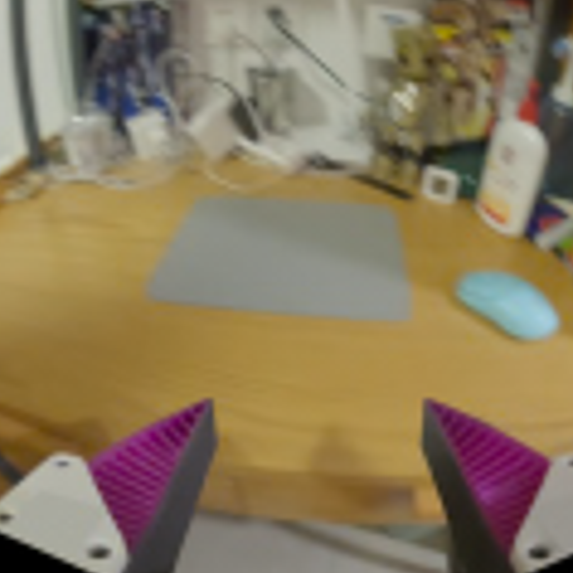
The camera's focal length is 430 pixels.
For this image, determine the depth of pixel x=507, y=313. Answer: 36.8cm.
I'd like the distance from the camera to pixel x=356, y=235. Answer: 50.0cm.
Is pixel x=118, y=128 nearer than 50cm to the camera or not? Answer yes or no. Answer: No.
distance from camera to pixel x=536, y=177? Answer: 43.8cm.
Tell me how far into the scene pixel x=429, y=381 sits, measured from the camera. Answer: 33.8cm.
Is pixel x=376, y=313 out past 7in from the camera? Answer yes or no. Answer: Yes.
